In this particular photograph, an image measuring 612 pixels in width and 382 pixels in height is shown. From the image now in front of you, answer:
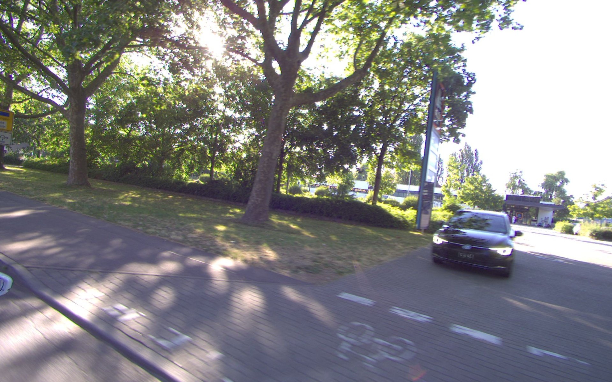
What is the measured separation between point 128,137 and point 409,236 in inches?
1337

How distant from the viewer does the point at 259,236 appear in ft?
27.8

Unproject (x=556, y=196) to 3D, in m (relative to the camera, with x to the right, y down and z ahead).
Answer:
(63.10, -0.73, 79.59)

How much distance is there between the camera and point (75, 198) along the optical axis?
13.3 m

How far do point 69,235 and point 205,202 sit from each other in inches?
551

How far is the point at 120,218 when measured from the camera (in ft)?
29.4

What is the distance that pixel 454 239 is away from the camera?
7480 mm

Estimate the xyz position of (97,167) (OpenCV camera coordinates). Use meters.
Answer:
(-25.10, -3.73, 37.61)

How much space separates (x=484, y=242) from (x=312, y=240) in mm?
4378

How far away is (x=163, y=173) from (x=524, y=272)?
3174 centimetres

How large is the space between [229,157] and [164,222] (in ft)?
68.5

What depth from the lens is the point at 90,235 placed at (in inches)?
257

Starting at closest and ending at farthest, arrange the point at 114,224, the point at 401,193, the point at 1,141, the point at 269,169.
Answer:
the point at 114,224 < the point at 269,169 < the point at 1,141 < the point at 401,193

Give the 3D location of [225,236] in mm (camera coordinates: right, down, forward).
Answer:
(-2051, 874, 7857)

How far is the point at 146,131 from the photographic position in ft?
105

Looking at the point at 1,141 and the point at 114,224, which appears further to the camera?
the point at 1,141

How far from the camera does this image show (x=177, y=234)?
768 centimetres

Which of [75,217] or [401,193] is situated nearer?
[75,217]

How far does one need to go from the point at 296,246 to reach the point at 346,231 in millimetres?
4979

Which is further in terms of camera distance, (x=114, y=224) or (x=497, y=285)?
(x=114, y=224)

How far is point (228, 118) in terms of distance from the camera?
2246 cm

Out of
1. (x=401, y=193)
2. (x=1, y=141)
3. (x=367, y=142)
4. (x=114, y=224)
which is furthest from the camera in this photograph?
(x=401, y=193)

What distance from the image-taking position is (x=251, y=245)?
722 centimetres
